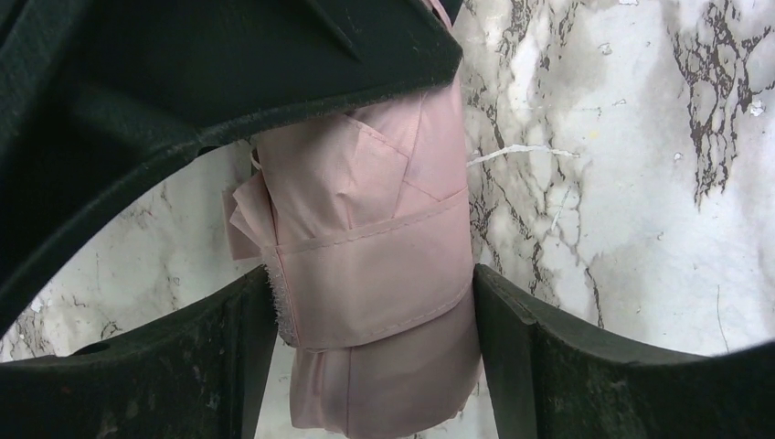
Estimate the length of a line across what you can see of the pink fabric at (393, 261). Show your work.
Actual size ≈ 6.0 cm
Edges: (271, 277), (470, 252)
Size in pixels = √((470 - 271)² + (277 - 252)²) = 201 px
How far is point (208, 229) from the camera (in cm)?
17.6
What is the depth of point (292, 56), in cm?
7.9
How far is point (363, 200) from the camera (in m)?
0.104
